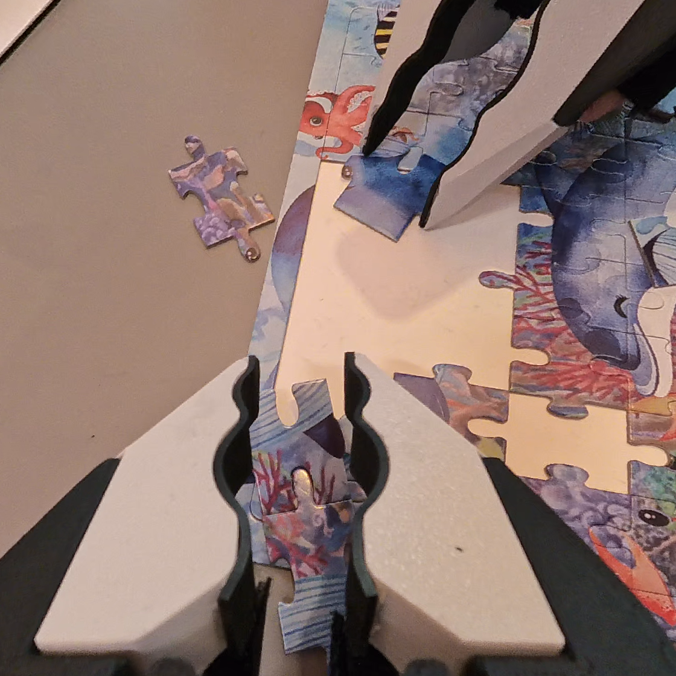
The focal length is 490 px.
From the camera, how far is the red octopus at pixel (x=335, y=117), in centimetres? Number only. 25.9
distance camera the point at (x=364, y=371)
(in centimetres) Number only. 12.4
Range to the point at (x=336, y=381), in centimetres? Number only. 19.8
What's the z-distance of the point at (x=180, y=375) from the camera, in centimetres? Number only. 19.5
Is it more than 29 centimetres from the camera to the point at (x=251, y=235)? no
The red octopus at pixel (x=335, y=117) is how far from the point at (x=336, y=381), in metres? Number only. 0.138
